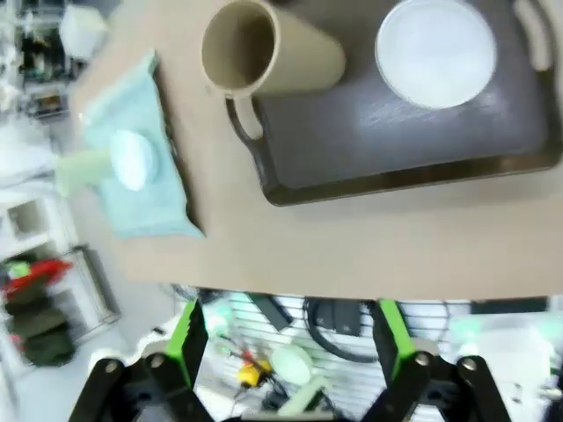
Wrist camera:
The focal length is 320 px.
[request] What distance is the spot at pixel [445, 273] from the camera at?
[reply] 36.3 cm
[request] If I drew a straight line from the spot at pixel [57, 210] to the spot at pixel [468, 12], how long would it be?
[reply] 364.6 cm
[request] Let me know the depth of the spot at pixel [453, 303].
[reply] 49.4 cm
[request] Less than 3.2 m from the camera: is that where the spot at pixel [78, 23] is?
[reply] yes
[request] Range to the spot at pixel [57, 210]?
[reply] 287.9 cm
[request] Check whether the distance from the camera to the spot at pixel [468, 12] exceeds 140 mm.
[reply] yes
